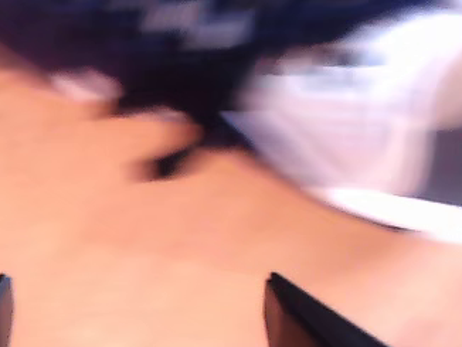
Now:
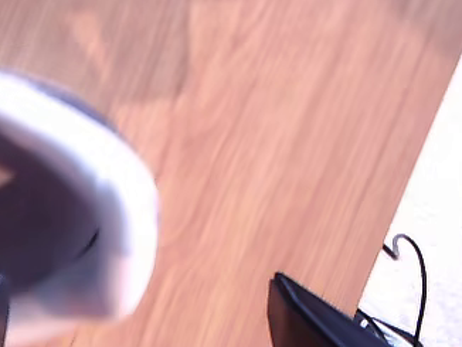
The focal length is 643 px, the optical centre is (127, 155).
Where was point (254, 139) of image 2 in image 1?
out of view
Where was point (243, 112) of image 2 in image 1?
out of view
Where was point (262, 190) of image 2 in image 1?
out of view
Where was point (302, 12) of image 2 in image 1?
out of view
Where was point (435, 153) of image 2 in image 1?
out of view
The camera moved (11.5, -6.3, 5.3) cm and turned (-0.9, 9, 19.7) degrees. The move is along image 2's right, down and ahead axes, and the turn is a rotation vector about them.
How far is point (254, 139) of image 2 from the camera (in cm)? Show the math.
Match in image 1: out of view, so can't triangulate
Depth by eye ≈ 25.5 cm
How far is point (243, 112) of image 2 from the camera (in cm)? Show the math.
Match in image 1: out of view, so can't triangulate
Depth by eye ≈ 25.3 cm
